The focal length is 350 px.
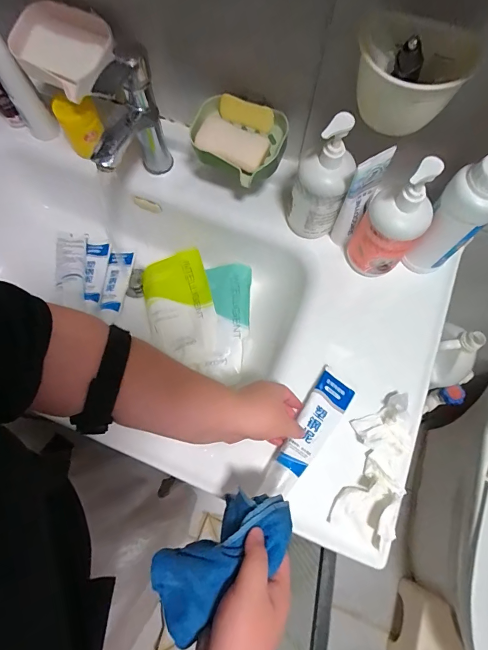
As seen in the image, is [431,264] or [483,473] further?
[483,473]

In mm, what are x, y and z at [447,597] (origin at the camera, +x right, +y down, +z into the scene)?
(530, 712, 924)

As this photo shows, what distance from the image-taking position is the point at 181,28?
1.599 feet

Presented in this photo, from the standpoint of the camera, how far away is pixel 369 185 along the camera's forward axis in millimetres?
449

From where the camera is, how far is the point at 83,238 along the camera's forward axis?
698mm

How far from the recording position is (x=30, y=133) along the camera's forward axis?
599 millimetres

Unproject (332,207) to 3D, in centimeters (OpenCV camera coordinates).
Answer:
(12.0, -16.0, 48.5)

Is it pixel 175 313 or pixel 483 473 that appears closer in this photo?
pixel 175 313

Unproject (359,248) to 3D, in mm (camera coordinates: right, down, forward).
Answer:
(161, -106, 498)

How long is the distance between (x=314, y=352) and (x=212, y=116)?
402 millimetres

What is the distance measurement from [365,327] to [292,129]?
0.330 metres

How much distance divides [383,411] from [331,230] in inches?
11.11

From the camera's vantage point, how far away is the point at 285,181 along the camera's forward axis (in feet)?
1.877

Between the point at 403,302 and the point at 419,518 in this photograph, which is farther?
the point at 419,518

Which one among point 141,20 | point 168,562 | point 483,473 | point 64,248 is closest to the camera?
point 168,562

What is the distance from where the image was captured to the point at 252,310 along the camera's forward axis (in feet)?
2.175

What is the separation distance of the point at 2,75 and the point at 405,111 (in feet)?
1.810

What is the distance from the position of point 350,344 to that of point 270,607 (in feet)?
1.327

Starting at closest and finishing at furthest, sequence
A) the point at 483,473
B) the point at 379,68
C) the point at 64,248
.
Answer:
1. the point at 379,68
2. the point at 64,248
3. the point at 483,473

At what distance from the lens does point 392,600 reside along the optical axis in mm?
1035

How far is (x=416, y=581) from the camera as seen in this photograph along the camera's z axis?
3.369 ft

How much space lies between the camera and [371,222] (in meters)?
0.461

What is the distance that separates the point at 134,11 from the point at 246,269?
38.1 cm
